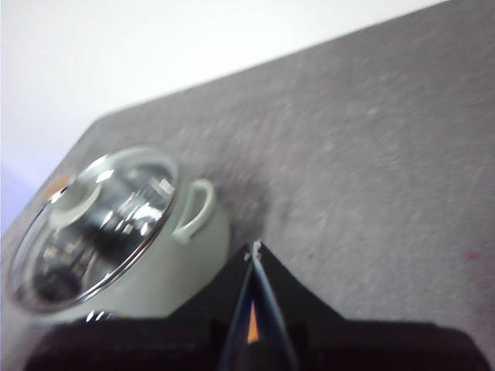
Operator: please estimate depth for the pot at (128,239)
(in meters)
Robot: 0.490 m
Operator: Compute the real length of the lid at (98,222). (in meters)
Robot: 0.221 m
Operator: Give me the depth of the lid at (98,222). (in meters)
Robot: 0.484 m
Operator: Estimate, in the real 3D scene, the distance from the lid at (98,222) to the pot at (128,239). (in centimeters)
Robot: 4.7 cm
